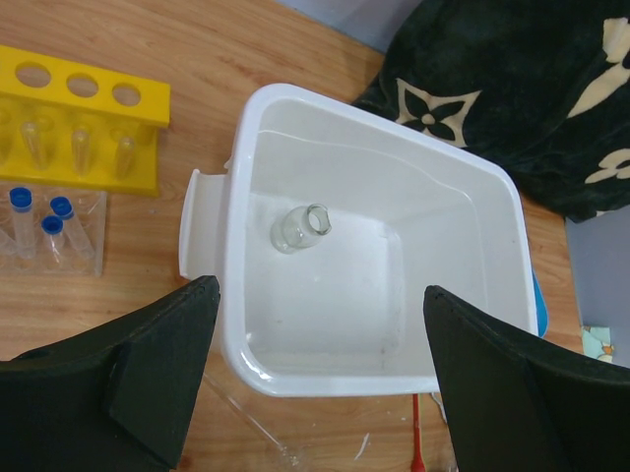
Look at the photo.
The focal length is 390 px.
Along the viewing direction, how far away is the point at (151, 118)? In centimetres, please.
~32.6 cm

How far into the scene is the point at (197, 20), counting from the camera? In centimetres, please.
~47.8 cm

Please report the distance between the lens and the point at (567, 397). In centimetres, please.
~6.0 cm

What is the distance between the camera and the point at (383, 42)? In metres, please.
~0.649 m

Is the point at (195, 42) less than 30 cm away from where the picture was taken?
no

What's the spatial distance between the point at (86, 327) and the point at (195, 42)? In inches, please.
~13.8 in

